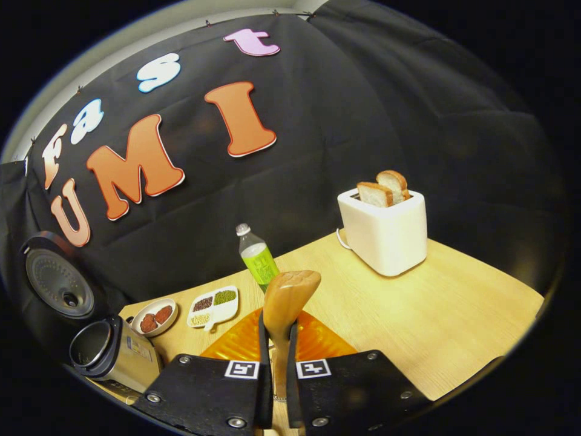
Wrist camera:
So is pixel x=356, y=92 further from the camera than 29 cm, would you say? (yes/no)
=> yes
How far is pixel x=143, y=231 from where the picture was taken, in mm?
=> 529
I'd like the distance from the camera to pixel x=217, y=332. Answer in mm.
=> 341
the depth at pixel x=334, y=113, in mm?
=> 575
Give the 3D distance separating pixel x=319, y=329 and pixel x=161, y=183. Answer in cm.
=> 62.2
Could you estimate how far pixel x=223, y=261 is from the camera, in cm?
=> 62.4
